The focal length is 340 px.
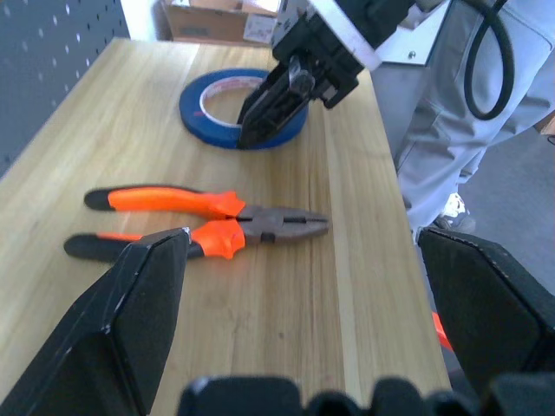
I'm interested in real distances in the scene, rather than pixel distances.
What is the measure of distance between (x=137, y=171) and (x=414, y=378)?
0.741 feet

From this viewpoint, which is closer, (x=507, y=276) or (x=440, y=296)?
(x=507, y=276)

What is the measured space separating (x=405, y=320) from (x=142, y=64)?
337 mm

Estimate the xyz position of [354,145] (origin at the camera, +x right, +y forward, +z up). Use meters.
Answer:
(0.066, 0.290, 0.055)

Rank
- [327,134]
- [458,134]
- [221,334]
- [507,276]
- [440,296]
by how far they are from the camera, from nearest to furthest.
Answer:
[507,276], [440,296], [221,334], [327,134], [458,134]

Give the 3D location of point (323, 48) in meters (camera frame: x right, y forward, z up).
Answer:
(0.030, 0.218, 0.105)

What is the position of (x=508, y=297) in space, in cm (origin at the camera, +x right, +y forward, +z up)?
(4.6, 6.6, -1.7)

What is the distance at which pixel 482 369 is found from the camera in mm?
73

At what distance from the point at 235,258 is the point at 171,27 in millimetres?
904

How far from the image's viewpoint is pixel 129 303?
64mm

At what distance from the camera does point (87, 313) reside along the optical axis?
0.202ft

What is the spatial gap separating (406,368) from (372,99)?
252mm

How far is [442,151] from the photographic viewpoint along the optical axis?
70.1 centimetres

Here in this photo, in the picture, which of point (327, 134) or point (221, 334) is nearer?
point (221, 334)

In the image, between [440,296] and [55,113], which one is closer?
[440,296]

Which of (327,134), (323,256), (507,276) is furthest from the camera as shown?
(327,134)

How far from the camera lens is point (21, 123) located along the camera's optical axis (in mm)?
282

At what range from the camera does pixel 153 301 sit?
0.074 m

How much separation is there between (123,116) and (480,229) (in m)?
1.112

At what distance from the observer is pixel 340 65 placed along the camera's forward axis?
0.224 metres

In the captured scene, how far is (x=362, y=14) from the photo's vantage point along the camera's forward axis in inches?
8.02

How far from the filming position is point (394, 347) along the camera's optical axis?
0.609 ft

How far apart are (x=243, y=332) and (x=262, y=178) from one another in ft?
0.384
